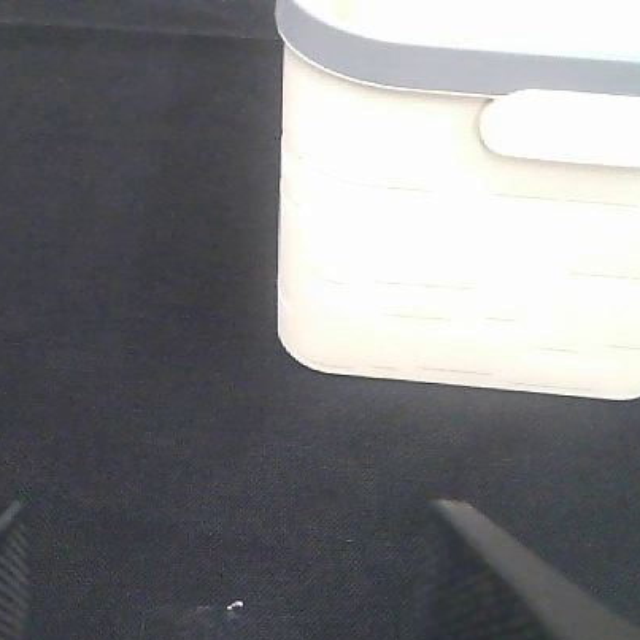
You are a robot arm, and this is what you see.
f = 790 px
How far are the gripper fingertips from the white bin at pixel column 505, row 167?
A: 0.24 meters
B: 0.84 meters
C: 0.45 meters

A: 0.24 meters

